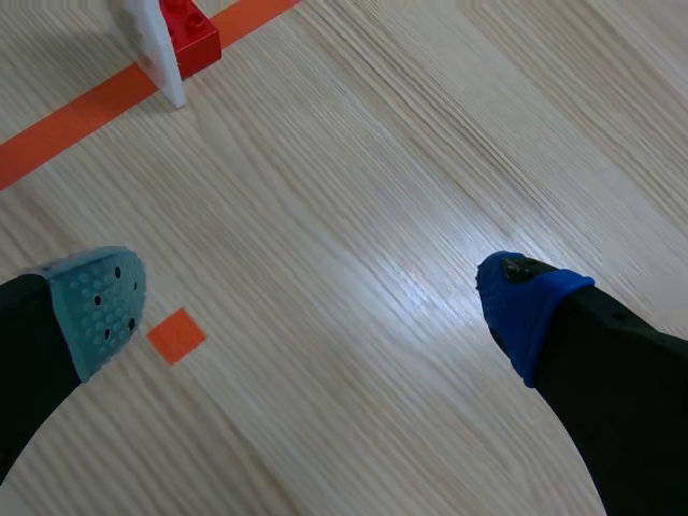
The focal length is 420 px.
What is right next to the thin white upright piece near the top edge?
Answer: A red studded block
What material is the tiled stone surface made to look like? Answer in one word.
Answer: Wood
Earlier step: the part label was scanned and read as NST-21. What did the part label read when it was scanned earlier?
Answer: The part label read NST-21.
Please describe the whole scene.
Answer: A camera looks down at a pale wood-grain surface with a glossy reflection on it. Two black gripper fingers reach in from the sides, one with a teal tip cover and the other with a blue one. Near the top left, a red studded block sits by a thin white panel and a strip of orange tape, and a small orange square lies further down.
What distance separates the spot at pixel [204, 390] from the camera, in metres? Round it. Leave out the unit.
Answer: 0.19
